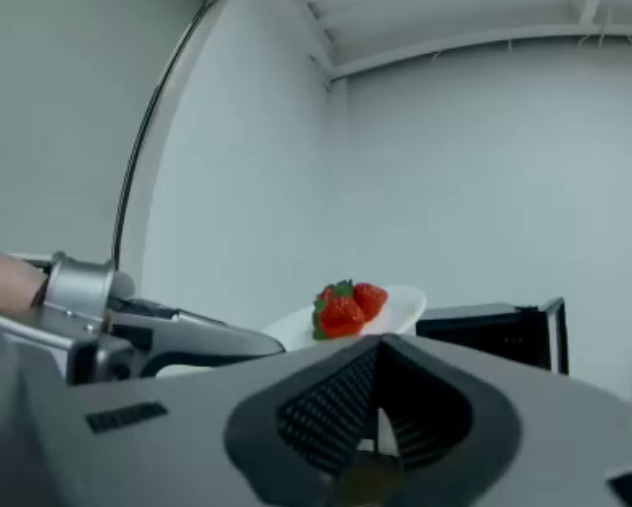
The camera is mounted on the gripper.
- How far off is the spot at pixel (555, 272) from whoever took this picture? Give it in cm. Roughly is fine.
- I'd say 80 cm.
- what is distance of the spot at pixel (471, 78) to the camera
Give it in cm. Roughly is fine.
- Its depth is about 103 cm.
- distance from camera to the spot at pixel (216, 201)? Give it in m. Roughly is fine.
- Looks like 0.82 m.
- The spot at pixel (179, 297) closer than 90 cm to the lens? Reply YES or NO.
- YES
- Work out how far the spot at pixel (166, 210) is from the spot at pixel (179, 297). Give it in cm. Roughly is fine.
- My estimate is 24 cm.
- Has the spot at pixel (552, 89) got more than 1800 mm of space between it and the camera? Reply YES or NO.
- NO
